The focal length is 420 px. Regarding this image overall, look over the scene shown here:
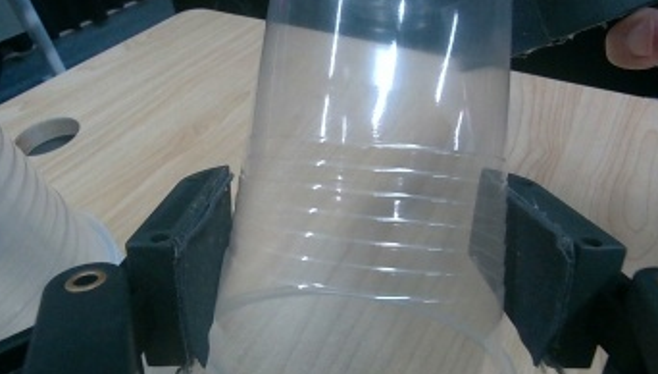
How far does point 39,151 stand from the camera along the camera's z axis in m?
0.332

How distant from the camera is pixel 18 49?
174.1 cm

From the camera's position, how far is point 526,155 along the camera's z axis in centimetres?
27.9

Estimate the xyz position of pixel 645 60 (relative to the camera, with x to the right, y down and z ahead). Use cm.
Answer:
(10.0, -4.0, 13.5)

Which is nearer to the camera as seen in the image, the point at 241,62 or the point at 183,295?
the point at 183,295

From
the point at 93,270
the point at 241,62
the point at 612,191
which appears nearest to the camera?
the point at 93,270

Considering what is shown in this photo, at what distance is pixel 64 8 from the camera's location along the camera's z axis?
185.8 cm

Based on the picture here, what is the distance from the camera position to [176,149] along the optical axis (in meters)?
0.301

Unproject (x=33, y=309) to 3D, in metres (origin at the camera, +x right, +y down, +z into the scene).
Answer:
(-0.065, 0.027, 0.089)

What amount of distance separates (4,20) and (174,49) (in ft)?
4.486

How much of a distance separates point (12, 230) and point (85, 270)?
2.7 centimetres

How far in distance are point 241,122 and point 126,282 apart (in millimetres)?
265

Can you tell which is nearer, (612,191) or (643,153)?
(612,191)

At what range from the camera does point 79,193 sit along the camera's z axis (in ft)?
0.891

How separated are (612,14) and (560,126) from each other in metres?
0.249

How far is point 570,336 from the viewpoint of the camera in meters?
0.076

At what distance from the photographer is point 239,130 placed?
314mm
